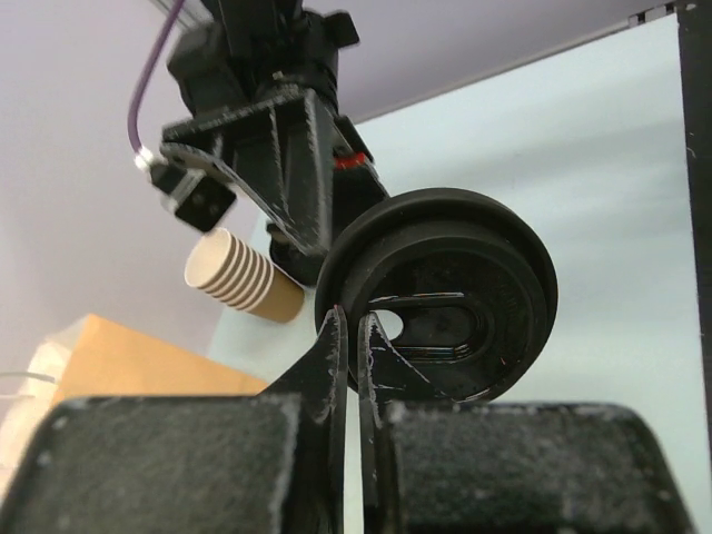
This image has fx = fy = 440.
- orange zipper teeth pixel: no orange zipper teeth visible
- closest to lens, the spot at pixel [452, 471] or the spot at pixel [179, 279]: spot at pixel [452, 471]
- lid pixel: [457, 295]
